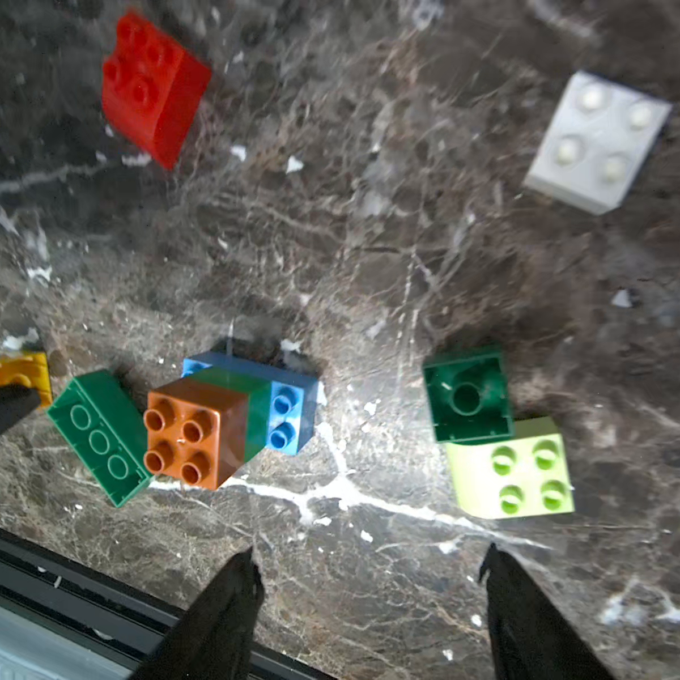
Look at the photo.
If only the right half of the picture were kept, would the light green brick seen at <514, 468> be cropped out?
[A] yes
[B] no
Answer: B
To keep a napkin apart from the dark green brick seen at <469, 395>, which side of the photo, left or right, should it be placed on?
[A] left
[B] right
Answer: A
